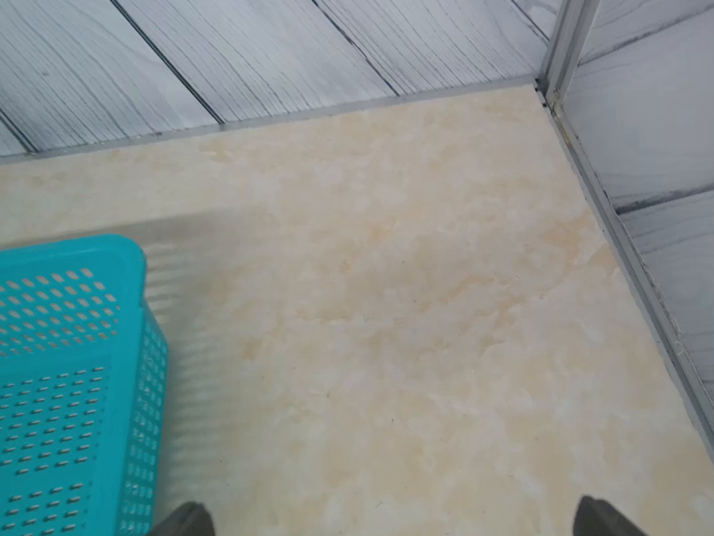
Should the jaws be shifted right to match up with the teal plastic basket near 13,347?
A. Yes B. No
B.
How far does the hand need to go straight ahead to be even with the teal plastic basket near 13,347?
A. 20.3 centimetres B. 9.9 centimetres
A.
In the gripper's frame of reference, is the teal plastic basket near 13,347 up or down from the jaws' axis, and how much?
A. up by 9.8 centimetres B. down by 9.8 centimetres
B.
